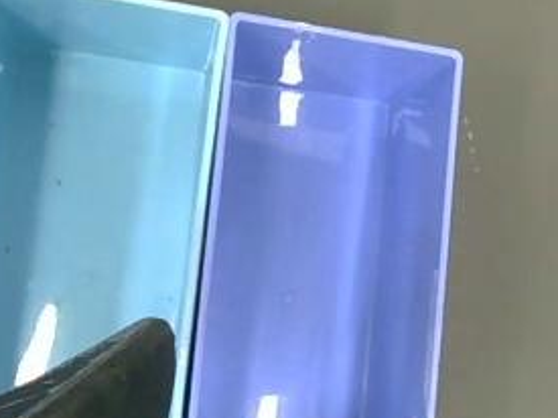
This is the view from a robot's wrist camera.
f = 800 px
- camera range to the spot at column 134, row 114: 30.5 cm
- true distance the spot at column 388, row 149 to the spot at column 126, row 175: 10.0 cm
- camera-to-spot at column 126, row 175 distance: 30.3 cm
- larger camera distance the spot at column 352, row 214 or the spot at column 232, row 43: the spot at column 352, row 214
- the spot at column 556, row 226 camera range: 32.6 cm
- camera-to-spot at column 132, row 70 distance: 30.6 cm
